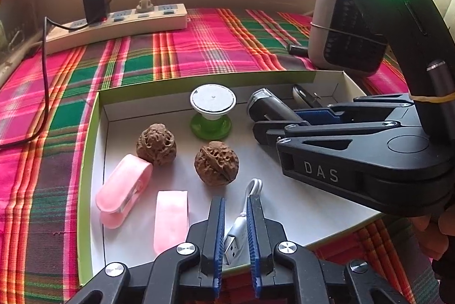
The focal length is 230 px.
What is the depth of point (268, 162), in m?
0.18
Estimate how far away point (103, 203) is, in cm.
11.2
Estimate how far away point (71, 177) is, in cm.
14.7
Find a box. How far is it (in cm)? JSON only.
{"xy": [312, 216], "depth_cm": 14.9}
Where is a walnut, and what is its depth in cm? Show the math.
Position in the image: (215, 161)
Edges: (205, 145), (228, 183)
Apparent size = sqrt((228 - 205)**2 + (183 - 145)**2) = 44 px
Actual size ~ 2.9 cm
Distance from the camera = focal length * actual size / apparent size = 230 * 2.9 / 44 = 15.2 cm
